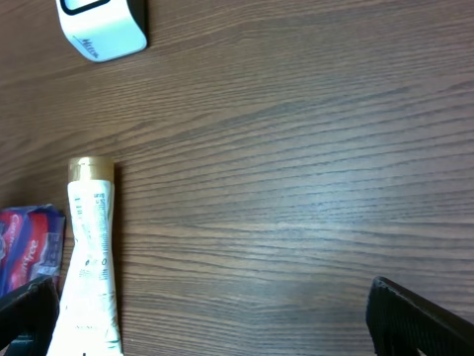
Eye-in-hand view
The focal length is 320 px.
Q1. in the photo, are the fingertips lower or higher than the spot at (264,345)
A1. higher

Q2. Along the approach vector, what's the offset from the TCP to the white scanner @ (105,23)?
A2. 31.8 cm

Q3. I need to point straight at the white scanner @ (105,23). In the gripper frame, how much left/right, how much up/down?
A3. 11.9 cm left; 7.9 cm up

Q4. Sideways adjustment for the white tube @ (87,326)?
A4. 12.1 cm left

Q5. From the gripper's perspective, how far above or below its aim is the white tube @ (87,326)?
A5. 19.0 cm down

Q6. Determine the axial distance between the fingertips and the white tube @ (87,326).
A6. 14.8 cm

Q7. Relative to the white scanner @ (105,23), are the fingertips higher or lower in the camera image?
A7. lower

